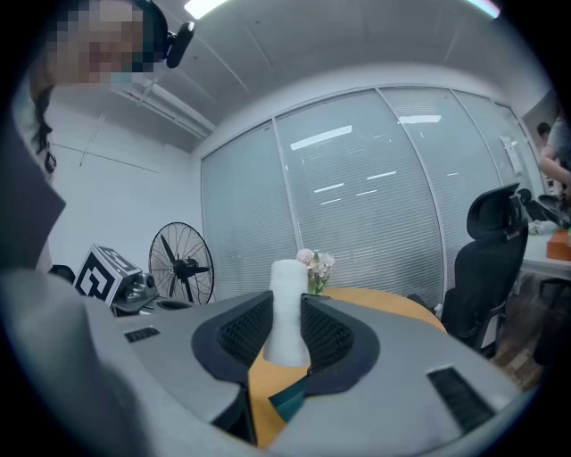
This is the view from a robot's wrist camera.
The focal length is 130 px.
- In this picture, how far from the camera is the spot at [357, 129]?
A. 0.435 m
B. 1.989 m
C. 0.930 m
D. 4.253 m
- C.
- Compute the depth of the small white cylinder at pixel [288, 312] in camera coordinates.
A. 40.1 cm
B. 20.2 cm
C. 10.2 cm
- C.
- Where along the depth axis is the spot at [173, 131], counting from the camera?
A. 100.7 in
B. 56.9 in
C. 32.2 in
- B.
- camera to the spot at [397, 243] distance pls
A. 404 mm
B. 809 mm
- B.
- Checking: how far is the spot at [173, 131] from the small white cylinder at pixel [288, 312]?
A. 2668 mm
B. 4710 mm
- A.
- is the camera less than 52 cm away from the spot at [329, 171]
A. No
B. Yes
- A.
